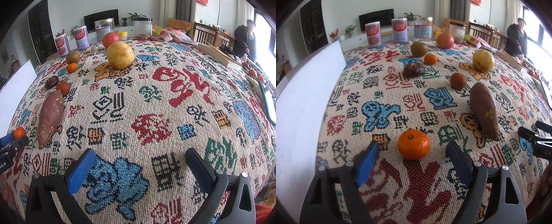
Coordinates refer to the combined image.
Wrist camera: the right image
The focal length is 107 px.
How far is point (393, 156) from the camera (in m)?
0.112
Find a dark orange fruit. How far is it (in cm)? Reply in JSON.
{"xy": [458, 80], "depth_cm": 16.6}
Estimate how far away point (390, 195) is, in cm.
8.3
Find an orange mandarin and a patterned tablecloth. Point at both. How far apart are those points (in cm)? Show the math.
Orange mandarin: pixel (414, 144), depth ≈ 9.6 cm
Patterned tablecloth: pixel (379, 96), depth ≈ 17.2 cm
Gap across the image ≈ 8.1 cm
Depth gap = 17.2 − 9.6 = 7.6 cm
Total distance = √(gap across the image² + depth gap²) = √(8.1² + 7.6²) = 11.1 cm
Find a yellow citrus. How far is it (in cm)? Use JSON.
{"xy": [483, 60], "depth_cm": 19.4}
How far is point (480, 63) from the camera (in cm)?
20.7
